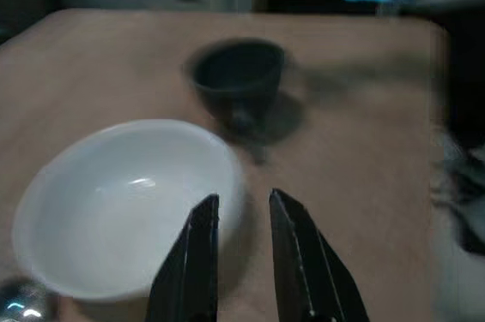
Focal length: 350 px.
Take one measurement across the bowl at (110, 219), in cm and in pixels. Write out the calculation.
Real size ≈ 16.7 cm
Endpoints: (27, 273), (226, 145)
Size in the image = sqrt((226 - 27)^2 + (273 - 145)^2) = 237 px
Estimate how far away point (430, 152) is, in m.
0.32
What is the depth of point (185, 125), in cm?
30.1
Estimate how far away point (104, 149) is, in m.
0.30
